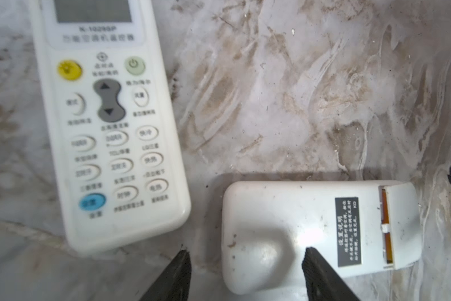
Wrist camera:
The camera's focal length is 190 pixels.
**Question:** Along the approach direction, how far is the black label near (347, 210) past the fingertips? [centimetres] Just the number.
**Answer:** 2.8

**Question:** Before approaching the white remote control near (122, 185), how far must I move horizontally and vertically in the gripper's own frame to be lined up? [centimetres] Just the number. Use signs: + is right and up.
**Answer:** -5.3, 3.9

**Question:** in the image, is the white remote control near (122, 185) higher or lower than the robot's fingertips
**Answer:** higher

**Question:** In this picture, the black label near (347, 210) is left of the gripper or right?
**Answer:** right

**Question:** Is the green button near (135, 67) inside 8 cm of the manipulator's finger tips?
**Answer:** no

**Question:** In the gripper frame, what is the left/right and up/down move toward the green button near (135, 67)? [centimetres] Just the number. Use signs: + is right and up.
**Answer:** -5.0, 8.1

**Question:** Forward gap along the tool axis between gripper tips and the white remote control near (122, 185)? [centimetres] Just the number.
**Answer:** 0.7

